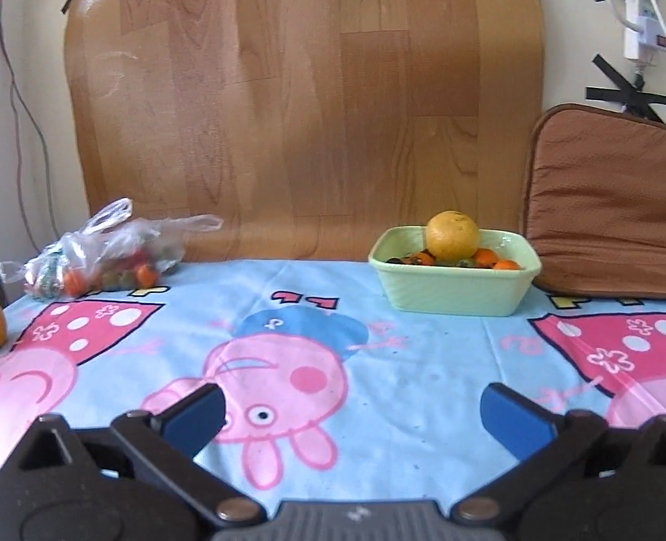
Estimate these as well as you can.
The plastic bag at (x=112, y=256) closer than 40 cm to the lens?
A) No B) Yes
A
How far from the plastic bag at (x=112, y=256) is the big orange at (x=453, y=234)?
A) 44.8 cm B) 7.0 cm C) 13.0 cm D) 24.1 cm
A
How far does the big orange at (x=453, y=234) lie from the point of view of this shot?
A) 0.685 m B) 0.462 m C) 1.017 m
B
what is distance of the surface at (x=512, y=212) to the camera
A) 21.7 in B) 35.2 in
A
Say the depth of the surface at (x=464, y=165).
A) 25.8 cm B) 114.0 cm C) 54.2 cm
C
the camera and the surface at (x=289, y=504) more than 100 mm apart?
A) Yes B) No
B
